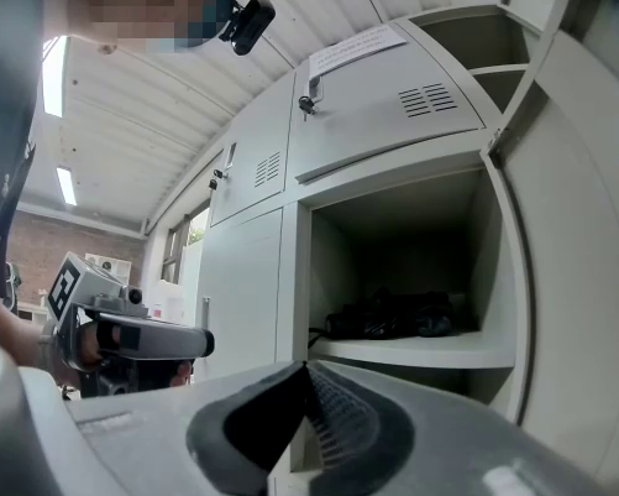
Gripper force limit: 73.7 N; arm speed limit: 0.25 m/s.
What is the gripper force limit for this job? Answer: The gripper force limit is 73.7 N.
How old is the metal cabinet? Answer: The photo can't show how old the cabinet is.
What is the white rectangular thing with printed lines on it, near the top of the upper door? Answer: It looks like a paper sign or label.
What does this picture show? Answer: A wide-angle view from a gripper shows grey lockers, one of them open with a dark item on its shelf, and a person holding another device on the left.
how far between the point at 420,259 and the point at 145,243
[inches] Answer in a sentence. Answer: distance from the point at 420,259 to the point at 145,243 is roughly 176.8 in
